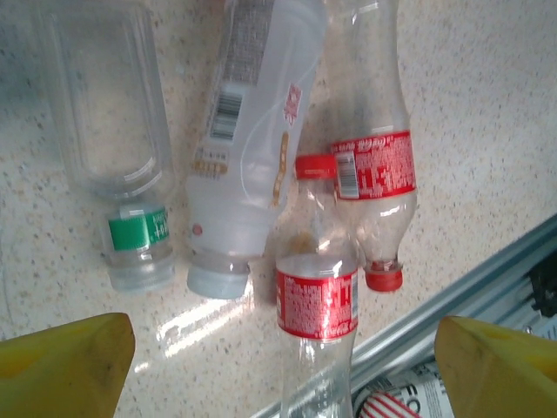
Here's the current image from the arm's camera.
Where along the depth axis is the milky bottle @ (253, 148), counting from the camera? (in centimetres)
It's 19.9 cm away.
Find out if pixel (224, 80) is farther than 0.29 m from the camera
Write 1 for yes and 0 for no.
0
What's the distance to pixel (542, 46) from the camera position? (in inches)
14.6 in or so.
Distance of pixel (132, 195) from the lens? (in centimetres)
The depth is 23.2 cm.
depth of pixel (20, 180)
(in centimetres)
Its depth is about 21.3 cm.
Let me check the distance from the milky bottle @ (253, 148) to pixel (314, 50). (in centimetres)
I'd say 7.6 cm.
